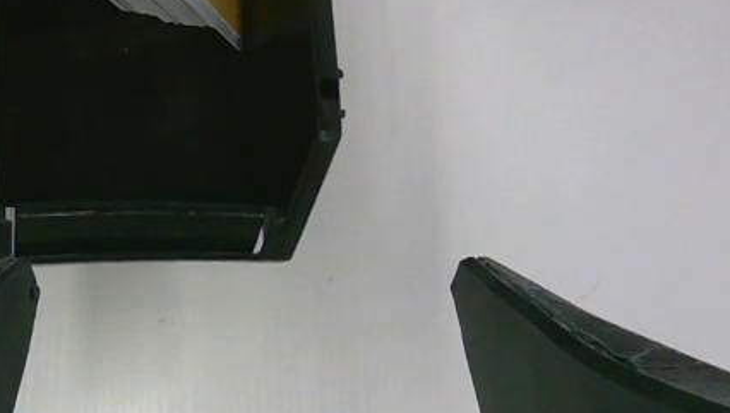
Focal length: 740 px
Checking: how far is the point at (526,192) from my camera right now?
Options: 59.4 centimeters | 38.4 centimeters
38.4 centimeters
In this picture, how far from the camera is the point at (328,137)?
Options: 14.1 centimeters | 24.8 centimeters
24.8 centimeters
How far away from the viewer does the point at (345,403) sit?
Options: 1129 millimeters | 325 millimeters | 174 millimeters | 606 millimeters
325 millimeters
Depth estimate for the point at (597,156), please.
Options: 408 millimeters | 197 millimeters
408 millimeters
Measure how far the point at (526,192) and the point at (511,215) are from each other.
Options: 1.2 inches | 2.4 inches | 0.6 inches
0.6 inches
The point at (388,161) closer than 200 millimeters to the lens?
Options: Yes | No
No
